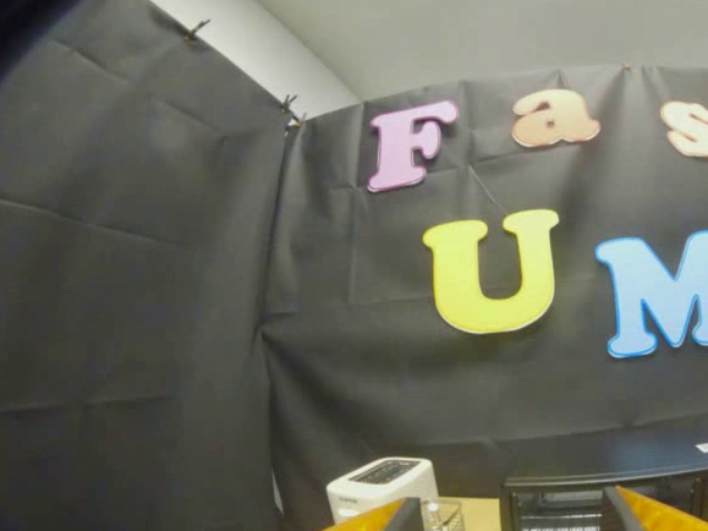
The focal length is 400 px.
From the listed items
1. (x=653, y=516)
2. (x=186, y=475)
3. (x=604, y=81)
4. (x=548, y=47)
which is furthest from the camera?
(x=548, y=47)

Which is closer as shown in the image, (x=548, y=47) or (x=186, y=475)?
(x=186, y=475)

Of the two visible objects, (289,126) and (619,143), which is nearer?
(619,143)

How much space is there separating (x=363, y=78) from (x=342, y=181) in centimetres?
186.0

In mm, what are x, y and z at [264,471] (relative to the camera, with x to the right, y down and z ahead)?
(-297, 607, 931)

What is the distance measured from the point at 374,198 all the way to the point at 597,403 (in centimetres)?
91.4

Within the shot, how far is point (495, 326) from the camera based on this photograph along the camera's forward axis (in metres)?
0.871

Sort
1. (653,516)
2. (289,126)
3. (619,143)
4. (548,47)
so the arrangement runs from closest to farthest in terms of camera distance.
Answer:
(653,516) < (619,143) < (289,126) < (548,47)

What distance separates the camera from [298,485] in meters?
0.984

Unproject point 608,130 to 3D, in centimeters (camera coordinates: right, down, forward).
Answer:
(70.1, -49.8, 92.7)

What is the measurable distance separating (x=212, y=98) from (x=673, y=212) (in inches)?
62.09

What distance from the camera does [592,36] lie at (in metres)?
1.673

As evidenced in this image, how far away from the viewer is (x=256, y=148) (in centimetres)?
138.6

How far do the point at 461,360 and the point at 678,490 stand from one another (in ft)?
2.014

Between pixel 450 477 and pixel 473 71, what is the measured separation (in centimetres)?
262.6

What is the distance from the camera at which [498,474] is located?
755 mm

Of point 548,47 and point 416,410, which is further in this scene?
point 548,47

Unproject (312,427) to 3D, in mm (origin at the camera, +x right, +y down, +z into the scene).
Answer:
(-145, 496, 1015)

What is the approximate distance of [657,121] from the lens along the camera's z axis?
2.805 ft

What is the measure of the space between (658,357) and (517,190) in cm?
62.8

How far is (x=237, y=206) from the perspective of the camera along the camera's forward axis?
121.4 centimetres

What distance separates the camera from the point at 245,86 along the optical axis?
147.9 centimetres

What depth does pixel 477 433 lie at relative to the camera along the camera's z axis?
2.660ft
